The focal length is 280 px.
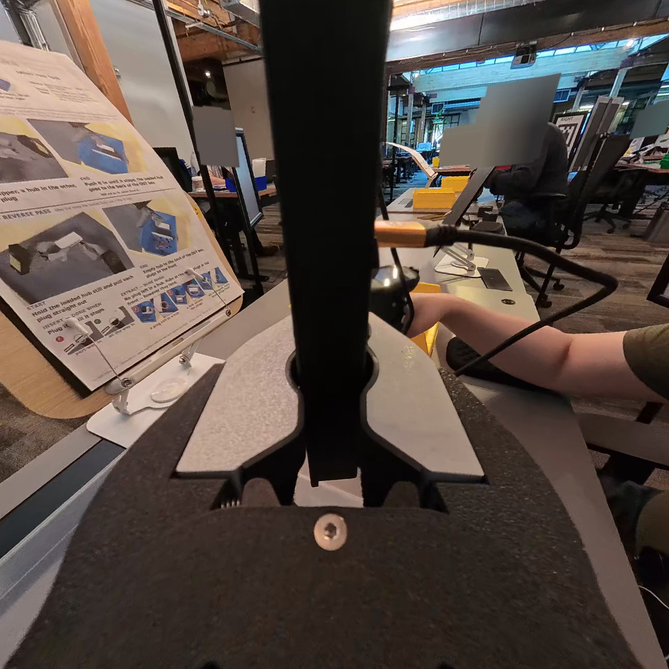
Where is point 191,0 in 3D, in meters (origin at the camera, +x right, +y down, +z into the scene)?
(-1.993, -4.662, 3.906)

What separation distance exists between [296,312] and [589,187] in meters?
2.383

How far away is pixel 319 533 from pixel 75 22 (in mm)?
3424

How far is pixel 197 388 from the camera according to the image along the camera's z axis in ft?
0.274

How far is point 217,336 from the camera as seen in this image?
69.4 centimetres

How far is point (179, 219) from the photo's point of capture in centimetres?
45.9

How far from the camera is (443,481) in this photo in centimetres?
6.2

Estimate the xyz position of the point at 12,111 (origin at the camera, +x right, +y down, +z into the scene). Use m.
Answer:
(-0.379, -0.263, 0.330)

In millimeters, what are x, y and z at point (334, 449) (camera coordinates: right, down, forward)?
(0, 42, 103)

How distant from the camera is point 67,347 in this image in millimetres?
321

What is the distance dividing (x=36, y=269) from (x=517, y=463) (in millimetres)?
453

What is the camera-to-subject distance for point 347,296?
7.1 cm

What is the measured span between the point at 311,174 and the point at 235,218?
2946 mm

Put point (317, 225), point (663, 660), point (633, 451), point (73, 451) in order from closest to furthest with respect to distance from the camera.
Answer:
point (317, 225) < point (663, 660) < point (73, 451) < point (633, 451)

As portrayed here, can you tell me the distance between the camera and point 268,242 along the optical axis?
3920mm

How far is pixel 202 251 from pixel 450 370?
1.702 feet

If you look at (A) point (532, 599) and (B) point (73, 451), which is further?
(B) point (73, 451)

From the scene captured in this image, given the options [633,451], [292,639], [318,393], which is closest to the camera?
[292,639]

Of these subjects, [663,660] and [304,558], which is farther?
[663,660]

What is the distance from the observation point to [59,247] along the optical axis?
0.327 meters

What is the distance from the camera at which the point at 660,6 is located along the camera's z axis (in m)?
3.628

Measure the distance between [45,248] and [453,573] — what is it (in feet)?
1.506
